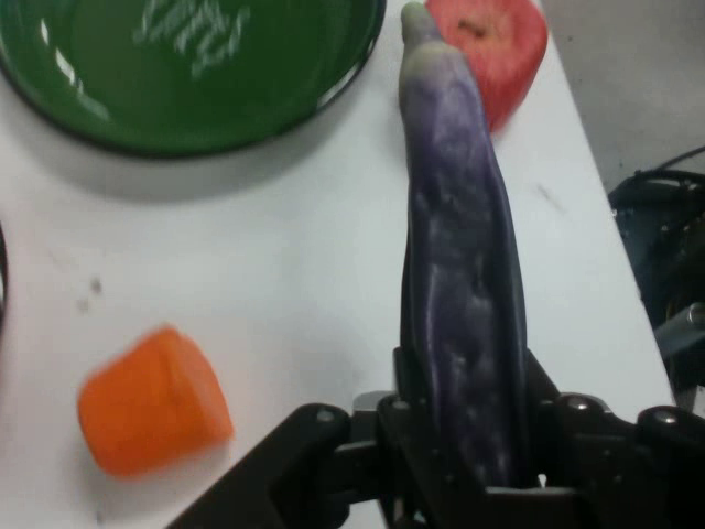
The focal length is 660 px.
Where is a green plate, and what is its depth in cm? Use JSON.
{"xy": [162, 77], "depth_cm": 38.7}
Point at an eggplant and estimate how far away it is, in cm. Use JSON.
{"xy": [464, 320], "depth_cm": 15.9}
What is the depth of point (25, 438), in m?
0.320
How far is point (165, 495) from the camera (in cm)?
31.2
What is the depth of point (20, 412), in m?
0.324
